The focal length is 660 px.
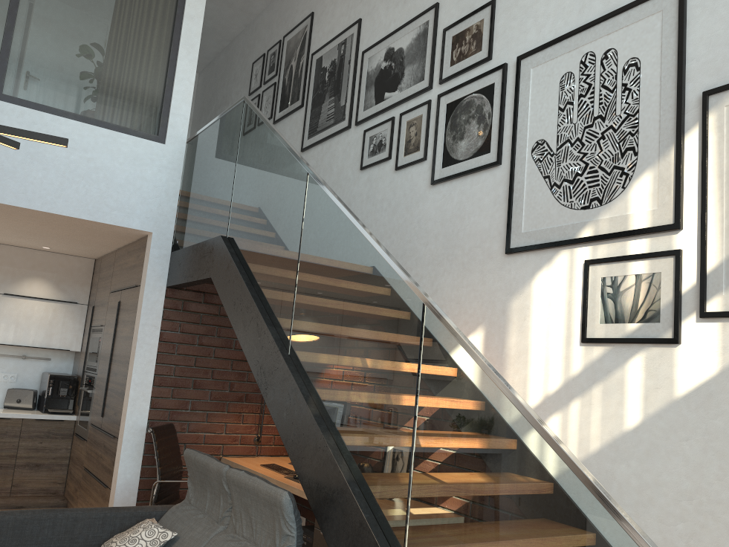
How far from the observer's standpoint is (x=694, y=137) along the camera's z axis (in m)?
2.87

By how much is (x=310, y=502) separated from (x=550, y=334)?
4.84ft

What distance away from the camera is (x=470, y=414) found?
2112 millimetres

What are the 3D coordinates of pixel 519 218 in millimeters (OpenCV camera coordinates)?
(865, -308, 3664)

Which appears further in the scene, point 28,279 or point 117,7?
point 28,279

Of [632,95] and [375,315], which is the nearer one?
[375,315]

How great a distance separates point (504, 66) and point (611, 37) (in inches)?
30.1

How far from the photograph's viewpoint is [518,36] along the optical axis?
12.9 ft

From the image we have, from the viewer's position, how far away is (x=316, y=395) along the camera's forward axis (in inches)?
116

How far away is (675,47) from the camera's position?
9.86 ft

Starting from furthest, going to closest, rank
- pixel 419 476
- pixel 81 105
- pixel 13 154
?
pixel 81 105, pixel 13 154, pixel 419 476

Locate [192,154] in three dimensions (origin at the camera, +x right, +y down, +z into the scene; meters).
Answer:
(-1.34, -0.93, 5.17)

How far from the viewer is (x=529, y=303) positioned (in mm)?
3524

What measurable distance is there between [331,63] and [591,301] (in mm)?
3744

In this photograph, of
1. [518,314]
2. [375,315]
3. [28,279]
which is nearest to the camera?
[375,315]

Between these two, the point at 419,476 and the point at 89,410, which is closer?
the point at 419,476

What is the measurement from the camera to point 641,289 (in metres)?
2.96

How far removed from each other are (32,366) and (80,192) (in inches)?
108

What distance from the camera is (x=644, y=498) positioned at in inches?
110

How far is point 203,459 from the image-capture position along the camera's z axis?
11.3 ft

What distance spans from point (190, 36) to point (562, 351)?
388 centimetres

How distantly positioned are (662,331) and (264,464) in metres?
3.09

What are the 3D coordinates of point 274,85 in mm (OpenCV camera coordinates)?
(-959, -2001, 7037)
